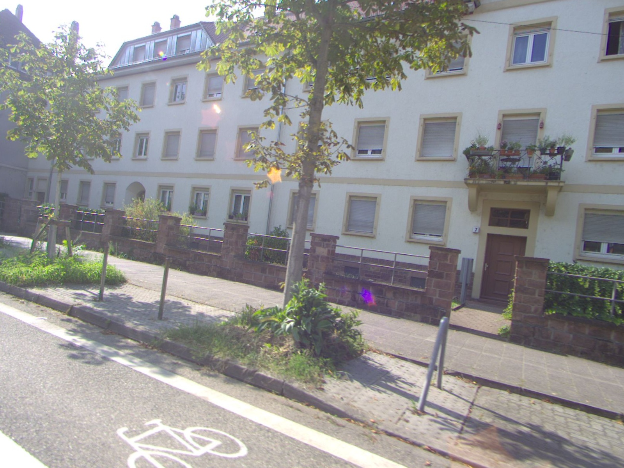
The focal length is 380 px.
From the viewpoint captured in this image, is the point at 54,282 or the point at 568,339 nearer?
the point at 568,339

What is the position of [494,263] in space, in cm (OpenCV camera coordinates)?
(629, 99, 1336)

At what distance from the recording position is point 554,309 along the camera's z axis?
7.30 metres

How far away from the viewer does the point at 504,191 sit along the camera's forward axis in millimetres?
13158

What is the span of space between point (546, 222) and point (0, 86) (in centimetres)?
1465

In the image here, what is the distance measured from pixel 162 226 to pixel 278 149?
8.24 meters

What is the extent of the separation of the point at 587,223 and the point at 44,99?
14710 mm

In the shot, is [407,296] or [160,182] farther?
[160,182]

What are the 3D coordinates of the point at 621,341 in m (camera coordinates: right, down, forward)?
(5.28, 1.76, 6.63)

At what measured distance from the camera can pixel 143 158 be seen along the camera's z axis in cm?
2251

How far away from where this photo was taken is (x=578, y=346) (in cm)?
685

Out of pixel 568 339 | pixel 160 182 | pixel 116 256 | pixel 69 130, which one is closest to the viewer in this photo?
pixel 568 339

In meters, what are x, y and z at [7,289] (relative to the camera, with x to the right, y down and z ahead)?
(-5.56, 0.98, 6.88)

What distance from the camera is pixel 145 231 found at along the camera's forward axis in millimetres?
13933

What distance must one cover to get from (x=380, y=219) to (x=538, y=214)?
532 centimetres

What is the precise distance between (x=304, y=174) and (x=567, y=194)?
1076 cm

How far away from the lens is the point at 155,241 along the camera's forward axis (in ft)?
46.4

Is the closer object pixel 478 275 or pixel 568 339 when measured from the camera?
pixel 568 339

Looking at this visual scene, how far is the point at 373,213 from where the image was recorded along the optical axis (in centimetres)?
1555

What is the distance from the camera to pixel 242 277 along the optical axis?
1065 cm

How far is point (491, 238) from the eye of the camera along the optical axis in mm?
13450

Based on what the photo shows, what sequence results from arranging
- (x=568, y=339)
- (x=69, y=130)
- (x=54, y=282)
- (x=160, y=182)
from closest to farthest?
(x=568, y=339)
(x=54, y=282)
(x=69, y=130)
(x=160, y=182)

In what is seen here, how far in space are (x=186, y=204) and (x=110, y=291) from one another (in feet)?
44.1
